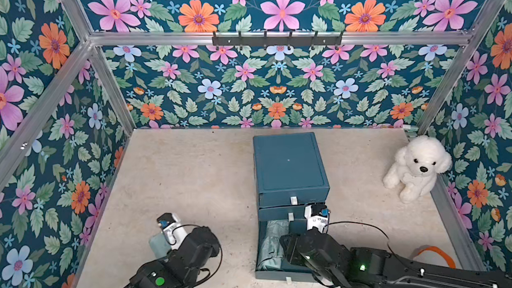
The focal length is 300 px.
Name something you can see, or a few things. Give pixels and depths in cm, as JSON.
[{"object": "white plush dog toy", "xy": [418, 165], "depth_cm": 90.6}]
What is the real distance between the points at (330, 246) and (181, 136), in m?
0.827
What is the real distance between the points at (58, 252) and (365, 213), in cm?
92.2
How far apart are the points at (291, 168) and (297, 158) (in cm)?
4.1
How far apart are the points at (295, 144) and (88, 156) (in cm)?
67.9
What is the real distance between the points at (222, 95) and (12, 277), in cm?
80.1
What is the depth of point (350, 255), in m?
0.606
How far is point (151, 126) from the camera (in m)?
1.251
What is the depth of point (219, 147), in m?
1.168
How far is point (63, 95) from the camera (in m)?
0.872
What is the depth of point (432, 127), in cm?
120.4
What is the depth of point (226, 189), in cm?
103.3
